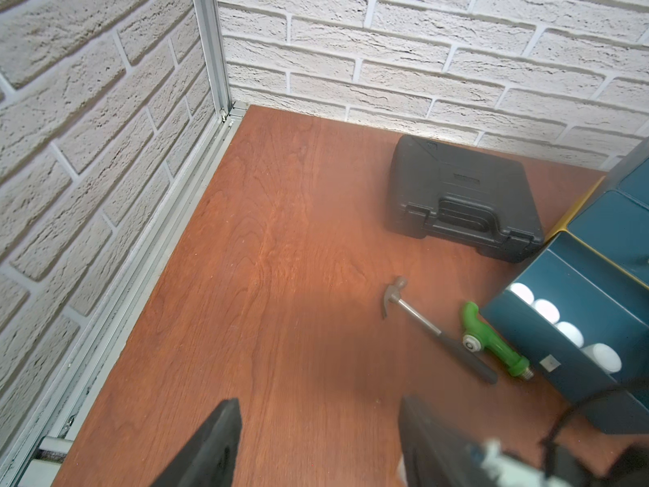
- pixel (613, 179) depth (from camera): 364 millimeters
- pixel (20, 18) or the green toy drill at (485, 337) farther away: The green toy drill at (485, 337)
- the green toy drill at (485, 337) to pixel (20, 18) dist: 587 millimeters
- more remote of pixel (43, 346) and pixel (155, 225): Pixel (155, 225)
- pixel (392, 314) depth: 385 millimeters
- pixel (31, 361) depth from viewpoint: 298 millimeters
